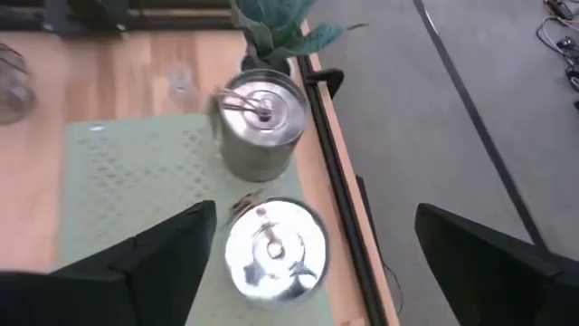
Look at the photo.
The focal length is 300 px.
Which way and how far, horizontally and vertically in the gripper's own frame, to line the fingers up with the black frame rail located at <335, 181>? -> right 6.3 cm and down 14.2 cm
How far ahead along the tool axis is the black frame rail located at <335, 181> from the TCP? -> 35.3 cm
